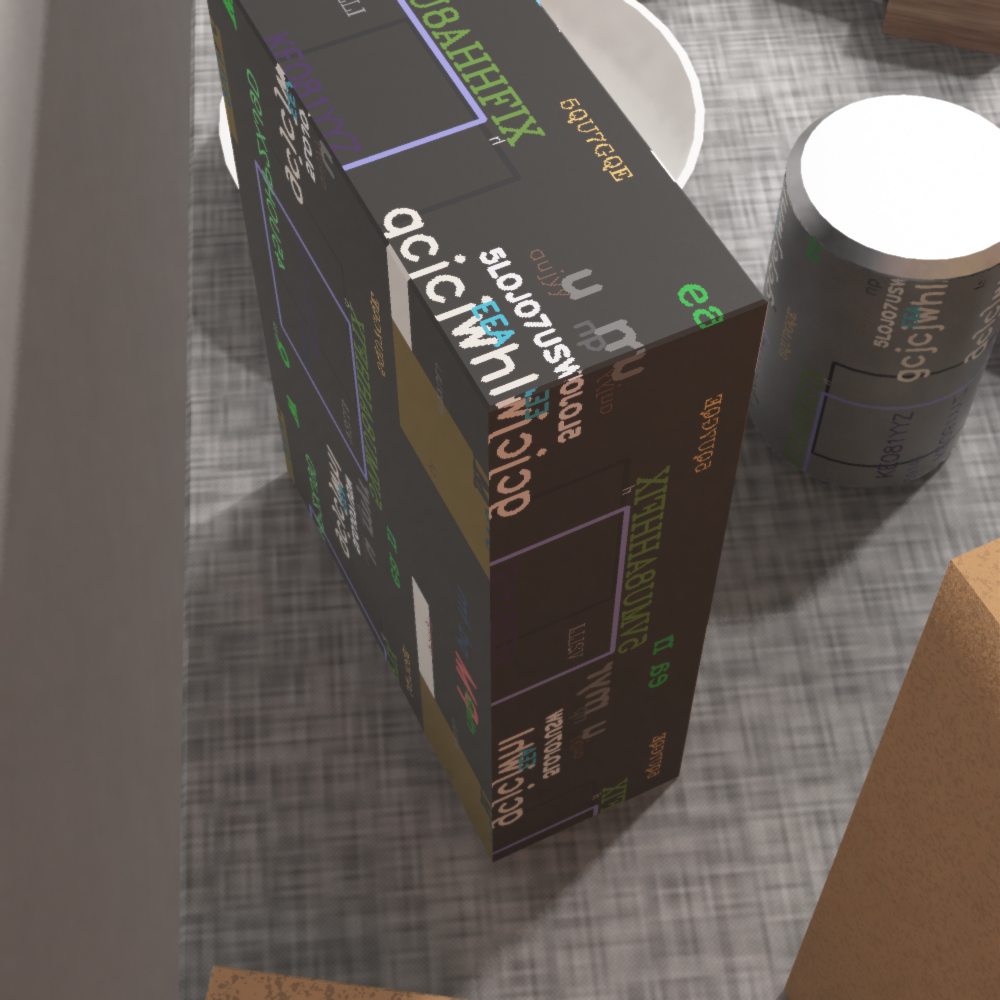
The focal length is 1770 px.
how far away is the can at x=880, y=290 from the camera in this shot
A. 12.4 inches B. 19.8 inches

B. 19.8 inches

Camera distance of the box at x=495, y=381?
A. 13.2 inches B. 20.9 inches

A. 13.2 inches

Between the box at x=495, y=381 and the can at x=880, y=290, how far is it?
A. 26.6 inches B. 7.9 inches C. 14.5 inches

B. 7.9 inches

